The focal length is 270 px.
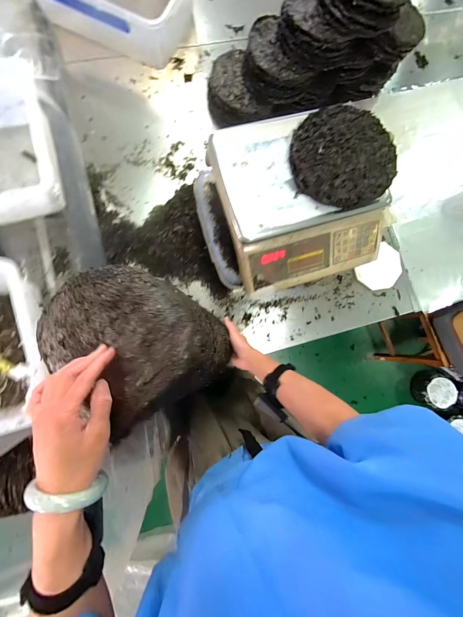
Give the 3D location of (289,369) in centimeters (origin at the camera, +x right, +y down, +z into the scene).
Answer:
(11.5, 12.1, 52.9)

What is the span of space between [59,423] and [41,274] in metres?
0.42

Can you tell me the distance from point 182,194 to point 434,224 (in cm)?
78.6

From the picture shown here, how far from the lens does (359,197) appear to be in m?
0.49

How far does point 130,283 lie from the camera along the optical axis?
13.30 inches

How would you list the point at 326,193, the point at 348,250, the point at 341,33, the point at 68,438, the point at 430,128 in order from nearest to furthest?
the point at 68,438
the point at 326,193
the point at 348,250
the point at 341,33
the point at 430,128

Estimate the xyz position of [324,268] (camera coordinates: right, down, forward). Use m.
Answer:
(0.207, -0.089, 0.590)

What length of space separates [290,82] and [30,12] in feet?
2.89

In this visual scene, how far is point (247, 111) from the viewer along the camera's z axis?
75.5cm

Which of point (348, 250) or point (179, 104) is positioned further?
point (179, 104)

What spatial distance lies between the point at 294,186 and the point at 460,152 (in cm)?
80.1

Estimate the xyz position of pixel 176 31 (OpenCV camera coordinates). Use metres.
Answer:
(-0.164, -0.821, 0.788)

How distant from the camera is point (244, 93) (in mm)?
764

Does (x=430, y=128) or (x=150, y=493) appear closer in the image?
(x=150, y=493)

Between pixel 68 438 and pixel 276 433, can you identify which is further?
pixel 276 433

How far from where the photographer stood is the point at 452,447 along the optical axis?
0.896ft

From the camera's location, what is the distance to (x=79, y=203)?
65.2 cm

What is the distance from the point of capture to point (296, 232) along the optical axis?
52.9 cm

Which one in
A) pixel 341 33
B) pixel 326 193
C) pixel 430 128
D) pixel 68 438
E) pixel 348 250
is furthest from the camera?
pixel 430 128

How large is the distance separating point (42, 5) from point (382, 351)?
1.82 metres

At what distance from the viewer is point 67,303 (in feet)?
1.11

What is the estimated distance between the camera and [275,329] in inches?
30.01

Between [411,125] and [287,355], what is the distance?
40.76 inches
